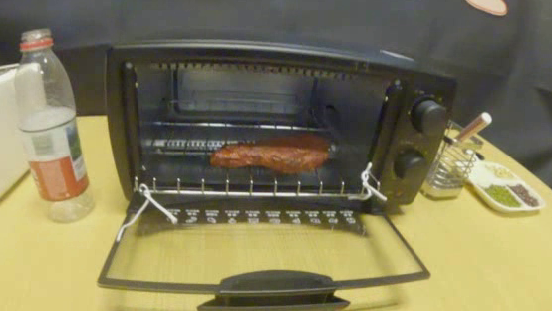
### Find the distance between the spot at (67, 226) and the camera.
Its depth is about 304 mm.

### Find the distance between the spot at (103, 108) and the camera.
Its depth is about 585 mm.

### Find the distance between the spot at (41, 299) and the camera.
Its depth is about 204 mm.

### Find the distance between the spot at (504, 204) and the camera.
Its depth is about 429 mm.

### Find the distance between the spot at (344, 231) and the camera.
Its depth is about 354 mm.

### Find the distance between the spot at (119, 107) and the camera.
Its depth is about 278 mm.

